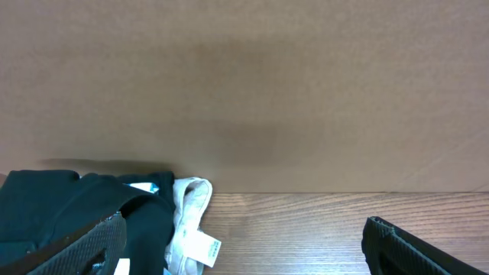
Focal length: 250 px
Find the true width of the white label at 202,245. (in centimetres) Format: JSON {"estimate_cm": 5.0}
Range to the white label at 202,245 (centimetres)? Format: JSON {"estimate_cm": 36.3}
